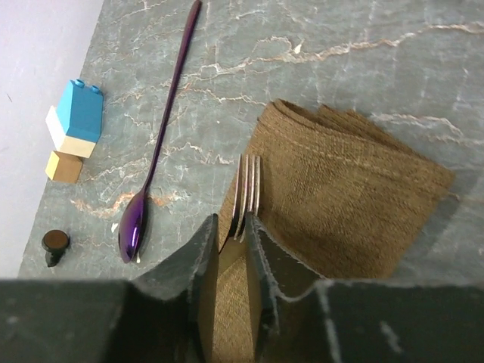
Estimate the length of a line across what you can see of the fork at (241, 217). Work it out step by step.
Real size ≈ 5.6 cm
Edge pixels: (231, 264), (255, 155)
Apparent size = √((255 − 231)² + (264 − 155)²) = 112 px
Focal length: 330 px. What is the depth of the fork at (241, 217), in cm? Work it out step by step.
Distance = focal length × real size / apparent size = 330 × 5.6 / 112 = 16.5 cm
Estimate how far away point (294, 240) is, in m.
0.137
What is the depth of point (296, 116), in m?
0.136
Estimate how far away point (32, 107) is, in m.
0.438
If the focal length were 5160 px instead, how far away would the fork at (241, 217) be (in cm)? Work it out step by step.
Distance = focal length × real size / apparent size = 5160 × 5.6 / 112 = 258.0 cm
